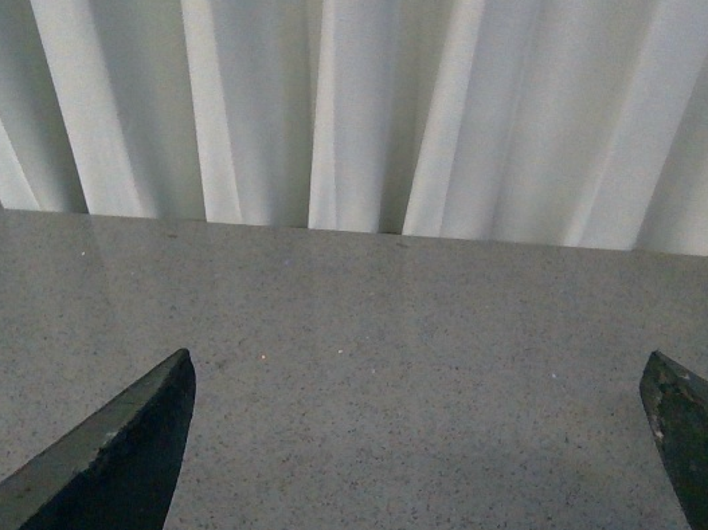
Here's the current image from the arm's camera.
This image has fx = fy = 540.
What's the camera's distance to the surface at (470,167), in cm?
61.6 cm or so.
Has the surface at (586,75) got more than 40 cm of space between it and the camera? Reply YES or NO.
YES
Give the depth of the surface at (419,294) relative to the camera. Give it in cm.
It's about 57.5 cm away.
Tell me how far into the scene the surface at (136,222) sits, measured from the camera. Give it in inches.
It's 27.2 in away.
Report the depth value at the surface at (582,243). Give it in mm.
I'd say 667 mm.
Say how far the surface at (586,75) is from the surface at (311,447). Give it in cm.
Roughly 46.2 cm.
